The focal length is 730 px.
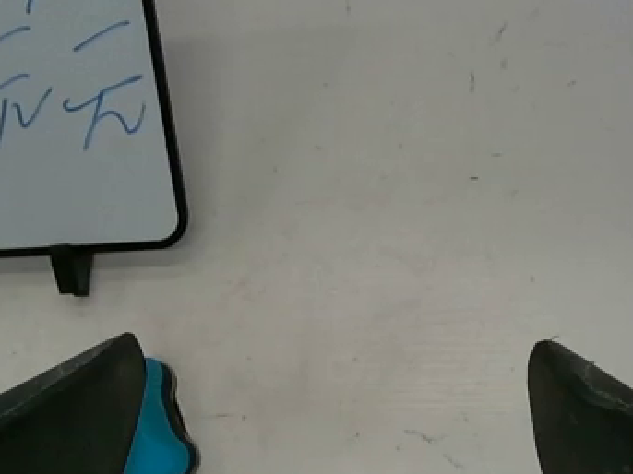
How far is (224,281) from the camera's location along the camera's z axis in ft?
1.481

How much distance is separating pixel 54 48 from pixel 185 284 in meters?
0.153

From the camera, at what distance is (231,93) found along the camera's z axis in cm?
49.8

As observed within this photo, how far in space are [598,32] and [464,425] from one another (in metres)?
0.272

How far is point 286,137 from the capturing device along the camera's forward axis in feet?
1.574

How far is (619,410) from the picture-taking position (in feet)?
0.331

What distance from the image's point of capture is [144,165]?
424mm

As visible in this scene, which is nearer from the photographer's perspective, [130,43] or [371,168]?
[130,43]

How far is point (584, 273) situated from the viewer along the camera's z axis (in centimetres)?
41.7

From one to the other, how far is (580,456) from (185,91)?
0.434 metres

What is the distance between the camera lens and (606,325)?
15.93 inches

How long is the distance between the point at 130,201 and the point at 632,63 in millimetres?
327

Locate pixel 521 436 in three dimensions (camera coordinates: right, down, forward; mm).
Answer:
(114, 111, 391)

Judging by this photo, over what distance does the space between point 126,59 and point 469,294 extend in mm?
234

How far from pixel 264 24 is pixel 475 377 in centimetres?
28.1

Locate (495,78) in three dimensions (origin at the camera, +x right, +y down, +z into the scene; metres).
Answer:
(0.117, -0.103, 0.471)

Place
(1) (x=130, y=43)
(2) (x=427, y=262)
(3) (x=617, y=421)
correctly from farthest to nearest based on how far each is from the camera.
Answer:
1. (2) (x=427, y=262)
2. (1) (x=130, y=43)
3. (3) (x=617, y=421)

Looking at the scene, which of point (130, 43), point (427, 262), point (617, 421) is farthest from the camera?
point (427, 262)

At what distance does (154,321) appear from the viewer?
44.9cm

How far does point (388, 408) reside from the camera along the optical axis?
1.340ft

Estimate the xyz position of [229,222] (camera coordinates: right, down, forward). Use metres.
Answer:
(-0.054, -0.009, 0.465)

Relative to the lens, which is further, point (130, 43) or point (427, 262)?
point (427, 262)

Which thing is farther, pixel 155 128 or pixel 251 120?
pixel 251 120
